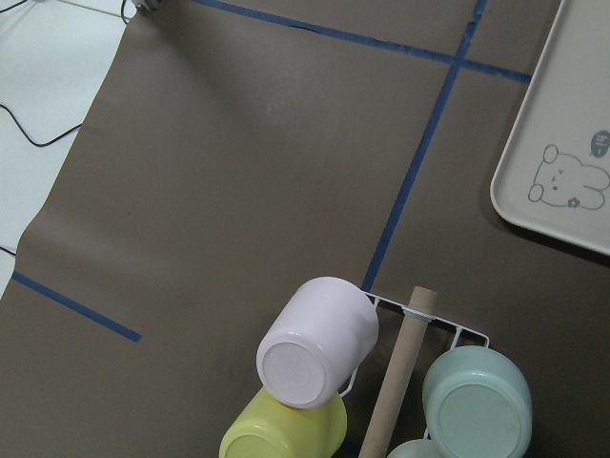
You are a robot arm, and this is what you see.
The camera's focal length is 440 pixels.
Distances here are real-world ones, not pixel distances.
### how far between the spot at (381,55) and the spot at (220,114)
19.2 cm

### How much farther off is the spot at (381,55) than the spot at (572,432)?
10.5 cm

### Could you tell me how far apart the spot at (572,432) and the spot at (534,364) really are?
6.2 cm

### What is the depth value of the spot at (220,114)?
51.3 cm

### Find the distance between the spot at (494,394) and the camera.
26.7 cm

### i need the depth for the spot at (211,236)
48.7 cm

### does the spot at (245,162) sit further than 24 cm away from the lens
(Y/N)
Y

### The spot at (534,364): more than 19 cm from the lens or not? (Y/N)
Y

